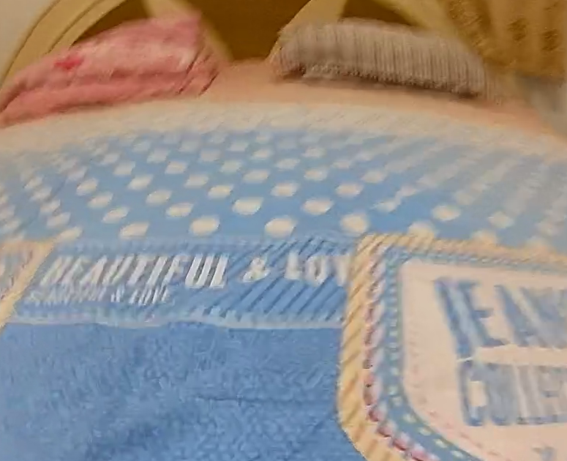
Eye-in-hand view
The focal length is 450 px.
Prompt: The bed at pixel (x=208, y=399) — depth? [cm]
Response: 25.7 cm

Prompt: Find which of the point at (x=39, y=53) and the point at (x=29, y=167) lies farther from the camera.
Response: the point at (x=39, y=53)

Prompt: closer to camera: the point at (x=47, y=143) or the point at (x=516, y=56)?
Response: the point at (x=47, y=143)

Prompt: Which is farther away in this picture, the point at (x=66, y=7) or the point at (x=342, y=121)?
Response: the point at (x=66, y=7)

